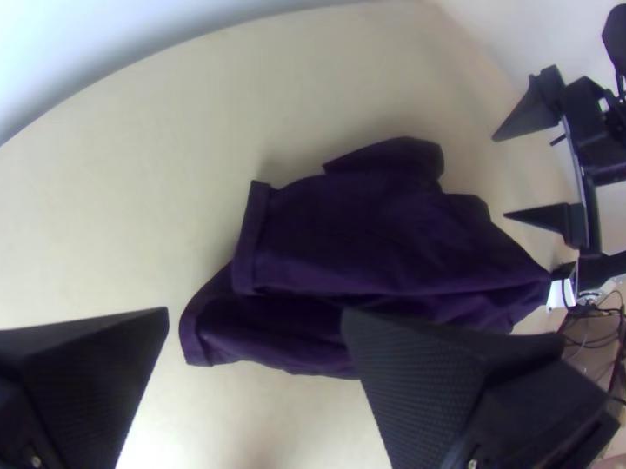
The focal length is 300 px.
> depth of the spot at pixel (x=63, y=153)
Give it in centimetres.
~29.7cm
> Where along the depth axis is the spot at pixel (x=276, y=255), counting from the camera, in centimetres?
~26.8cm
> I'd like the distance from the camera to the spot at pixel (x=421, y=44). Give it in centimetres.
~49.6cm
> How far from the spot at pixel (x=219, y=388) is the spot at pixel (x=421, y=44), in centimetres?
~67.9cm
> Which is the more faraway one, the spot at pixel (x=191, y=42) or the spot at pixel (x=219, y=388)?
the spot at pixel (x=191, y=42)
